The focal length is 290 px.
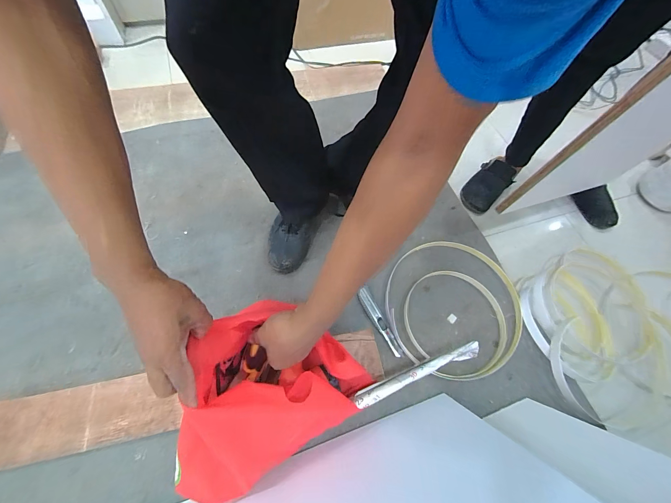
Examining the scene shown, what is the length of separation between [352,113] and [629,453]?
103.9 centimetres

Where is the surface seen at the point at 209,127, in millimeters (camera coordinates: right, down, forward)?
(-418, -411, 947)

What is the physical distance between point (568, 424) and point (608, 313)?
0.475 meters

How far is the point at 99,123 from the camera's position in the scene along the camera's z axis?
0.250 metres

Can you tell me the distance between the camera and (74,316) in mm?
663

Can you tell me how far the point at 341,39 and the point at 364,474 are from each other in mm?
1671

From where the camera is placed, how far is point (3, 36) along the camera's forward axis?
200 mm

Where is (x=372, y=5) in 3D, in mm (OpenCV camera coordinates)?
(170, -1127, 1308)

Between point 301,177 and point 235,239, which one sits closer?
point 301,177

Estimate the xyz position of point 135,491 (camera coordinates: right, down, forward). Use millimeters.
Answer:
(-366, 440, 523)

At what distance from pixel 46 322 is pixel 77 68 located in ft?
2.286

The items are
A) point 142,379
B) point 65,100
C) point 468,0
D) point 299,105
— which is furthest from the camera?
point 142,379

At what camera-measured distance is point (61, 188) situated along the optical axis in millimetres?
248

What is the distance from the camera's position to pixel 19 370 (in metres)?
0.599

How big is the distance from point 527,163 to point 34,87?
1.133 meters

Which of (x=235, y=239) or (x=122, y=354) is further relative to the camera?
(x=235, y=239)

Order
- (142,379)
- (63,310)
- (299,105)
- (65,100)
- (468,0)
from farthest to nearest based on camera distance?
1. (63,310)
2. (142,379)
3. (299,105)
4. (65,100)
5. (468,0)

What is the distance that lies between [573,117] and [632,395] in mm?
749

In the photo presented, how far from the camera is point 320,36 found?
1.342 m

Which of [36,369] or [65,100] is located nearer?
[65,100]

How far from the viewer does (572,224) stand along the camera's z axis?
3.220 feet

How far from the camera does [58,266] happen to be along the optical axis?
2.382 feet

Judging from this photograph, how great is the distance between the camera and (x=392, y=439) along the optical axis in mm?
618
